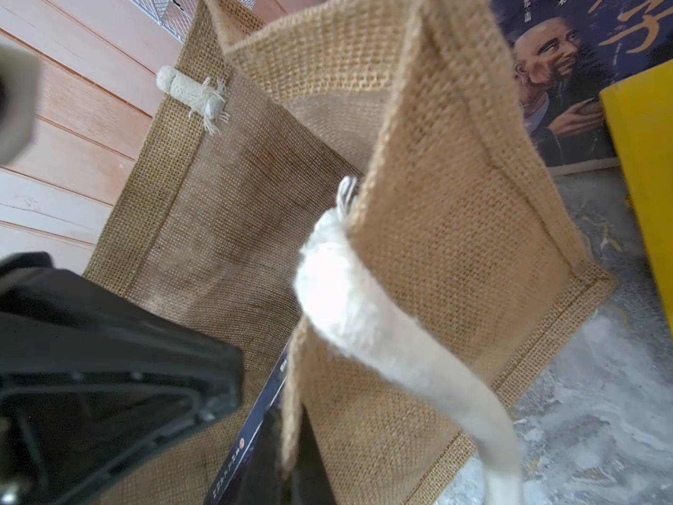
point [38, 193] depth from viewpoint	14.1in
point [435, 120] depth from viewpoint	2.8in
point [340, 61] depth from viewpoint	3.0in
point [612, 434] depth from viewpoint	8.5in
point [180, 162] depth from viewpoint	7.0in
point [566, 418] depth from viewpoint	9.0in
